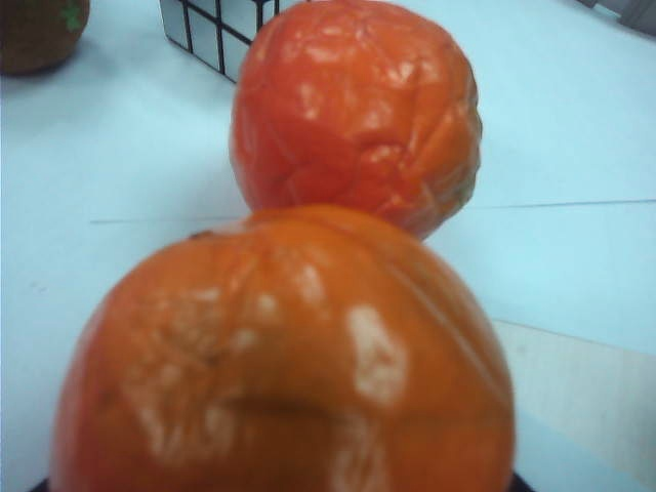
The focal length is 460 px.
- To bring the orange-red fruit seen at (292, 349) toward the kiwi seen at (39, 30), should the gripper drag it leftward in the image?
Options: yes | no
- yes
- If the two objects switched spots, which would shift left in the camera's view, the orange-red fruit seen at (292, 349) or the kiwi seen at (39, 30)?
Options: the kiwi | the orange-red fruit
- the orange-red fruit
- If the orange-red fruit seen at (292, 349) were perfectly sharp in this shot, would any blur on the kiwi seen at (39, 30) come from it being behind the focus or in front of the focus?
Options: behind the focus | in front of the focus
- behind the focus
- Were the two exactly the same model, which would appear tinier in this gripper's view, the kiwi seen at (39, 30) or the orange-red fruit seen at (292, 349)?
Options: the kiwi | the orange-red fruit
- the kiwi
